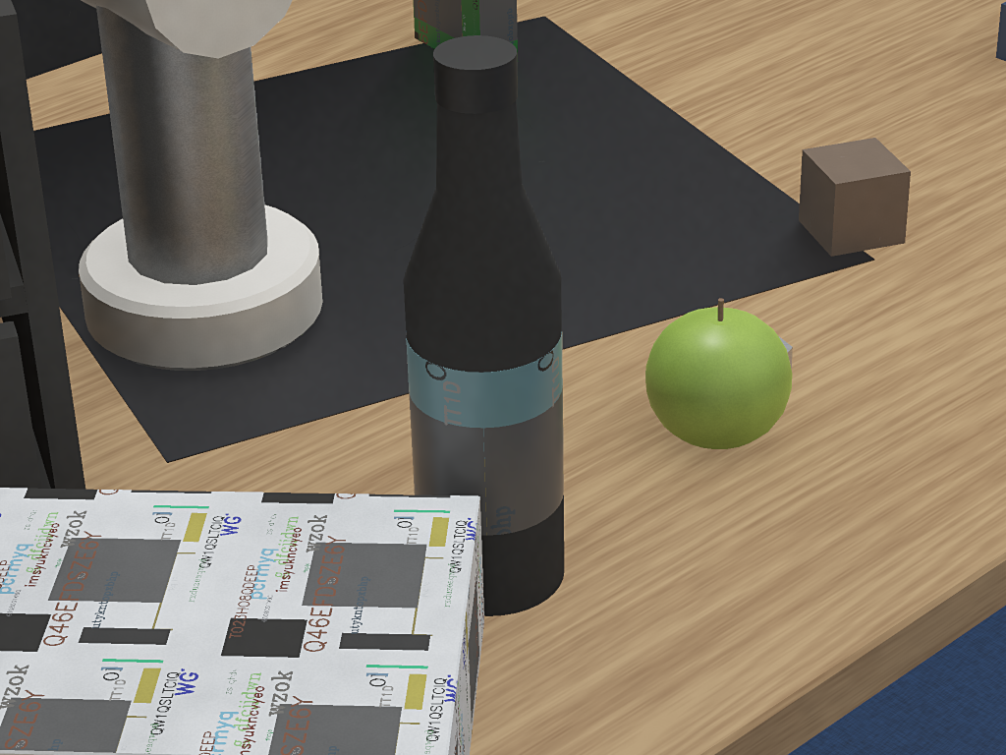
camera depth of the bottle at (x=488, y=332) = 842 millimeters
camera depth of point (x=482, y=20) = 1333 millimeters
camera depth of point (x=922, y=673) = 2098 millimeters
camera depth of point (x=719, y=225) = 1185 millimeters
camera depth of the block at (x=854, y=196) = 1139 millimeters
camera depth of point (x=245, y=240) = 1075 millimeters
distance from camera to point (x=972, y=290) = 1123 millimeters
